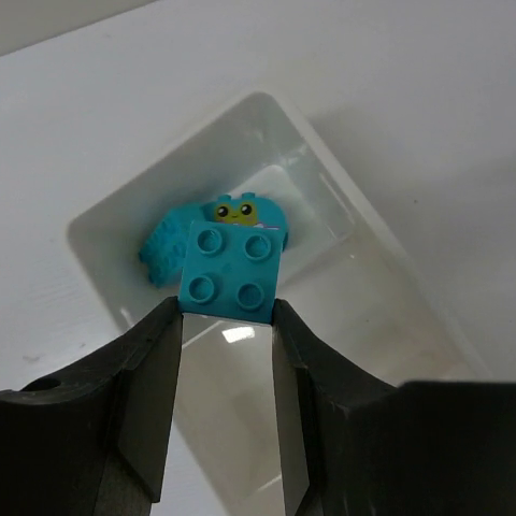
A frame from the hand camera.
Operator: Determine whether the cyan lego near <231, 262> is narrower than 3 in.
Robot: yes
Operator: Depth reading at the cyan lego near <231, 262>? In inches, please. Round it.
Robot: 5 in
